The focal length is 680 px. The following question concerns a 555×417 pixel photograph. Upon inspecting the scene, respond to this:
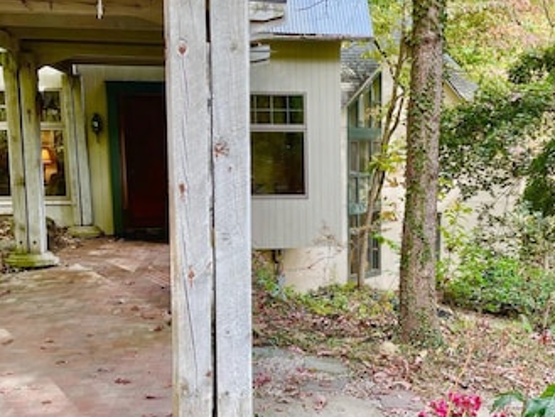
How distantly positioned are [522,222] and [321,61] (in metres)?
3.61

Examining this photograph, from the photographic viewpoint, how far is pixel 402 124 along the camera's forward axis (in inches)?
454

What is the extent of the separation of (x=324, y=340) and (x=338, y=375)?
1.19 m

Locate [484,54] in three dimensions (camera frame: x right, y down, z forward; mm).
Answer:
(3805, -2817, 12372)

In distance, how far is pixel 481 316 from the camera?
886 cm

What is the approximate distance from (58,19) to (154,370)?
4239 mm

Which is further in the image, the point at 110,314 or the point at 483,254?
the point at 483,254

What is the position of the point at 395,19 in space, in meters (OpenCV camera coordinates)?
(1.91, -3.02, 11.07)

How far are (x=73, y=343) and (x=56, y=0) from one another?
293 centimetres

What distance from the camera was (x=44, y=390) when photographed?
15.1 feet

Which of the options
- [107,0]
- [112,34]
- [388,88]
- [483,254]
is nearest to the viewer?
[107,0]

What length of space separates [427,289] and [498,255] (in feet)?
14.2

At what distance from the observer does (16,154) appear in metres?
8.70

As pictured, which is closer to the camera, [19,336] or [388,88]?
[19,336]

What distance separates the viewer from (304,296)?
973 cm

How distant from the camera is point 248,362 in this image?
2969mm

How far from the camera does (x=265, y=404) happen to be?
14.4 feet

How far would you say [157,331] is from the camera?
6.06m

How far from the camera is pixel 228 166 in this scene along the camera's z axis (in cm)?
287

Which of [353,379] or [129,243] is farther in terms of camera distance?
[129,243]

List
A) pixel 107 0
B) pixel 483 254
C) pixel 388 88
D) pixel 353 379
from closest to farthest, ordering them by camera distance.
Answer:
pixel 353 379
pixel 107 0
pixel 483 254
pixel 388 88

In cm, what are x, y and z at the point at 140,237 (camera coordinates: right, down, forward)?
(-218, 49, 1159)

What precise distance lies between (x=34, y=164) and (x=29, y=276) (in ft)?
4.46
